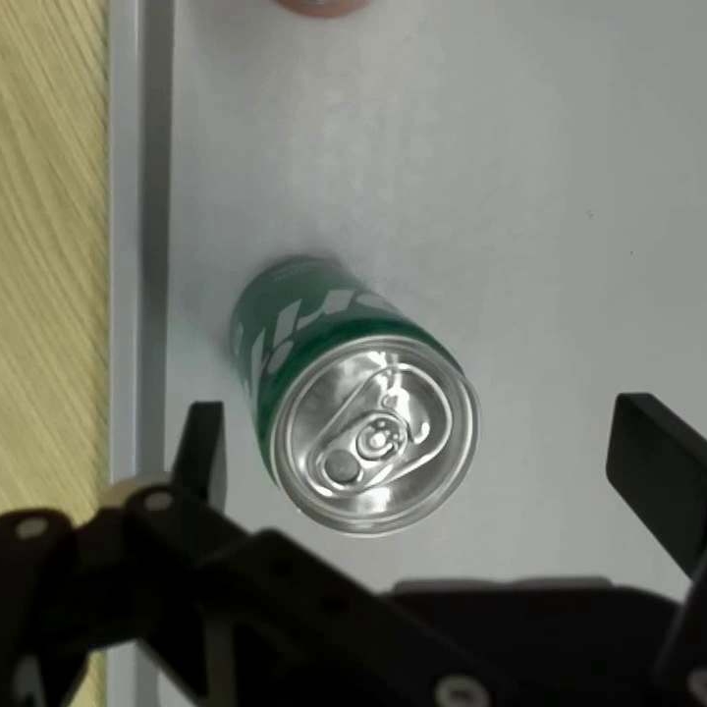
The silver can lid at 375,428 — how wide is it in reality, in mm?
The estimated width of the silver can lid at 375,428 is 52 mm.

So how far away from us is the silver can lid at 375,428 in this picture, in mm?
The silver can lid at 375,428 appears at a camera distance of 174 mm.

the depth at the tray at 588,173, in mm?
The camera is separated from the tray at 588,173 by 281 mm.

